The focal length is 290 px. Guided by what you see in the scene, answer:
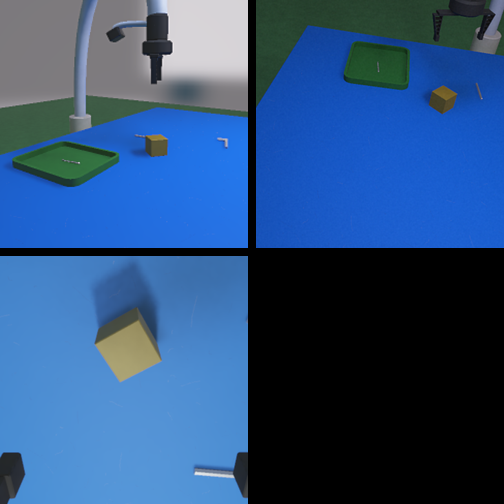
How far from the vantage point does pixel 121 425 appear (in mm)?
361

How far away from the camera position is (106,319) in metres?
0.298

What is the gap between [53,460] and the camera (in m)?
0.387

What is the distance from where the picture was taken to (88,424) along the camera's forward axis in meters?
0.360

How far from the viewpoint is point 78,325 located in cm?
30.1

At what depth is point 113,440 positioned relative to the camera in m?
0.371

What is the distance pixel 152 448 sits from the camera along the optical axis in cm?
37.8

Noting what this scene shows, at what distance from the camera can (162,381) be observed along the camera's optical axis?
33.1cm

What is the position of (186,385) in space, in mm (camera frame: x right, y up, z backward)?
(73, -6, -333)

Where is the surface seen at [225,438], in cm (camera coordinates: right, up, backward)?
(13.0, -7.6, -37.0)

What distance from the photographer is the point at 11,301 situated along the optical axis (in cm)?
29.0

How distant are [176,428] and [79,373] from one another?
13.8cm

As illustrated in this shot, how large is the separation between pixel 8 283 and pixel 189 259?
174 millimetres

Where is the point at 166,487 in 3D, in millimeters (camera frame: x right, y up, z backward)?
(60, -153, -411)
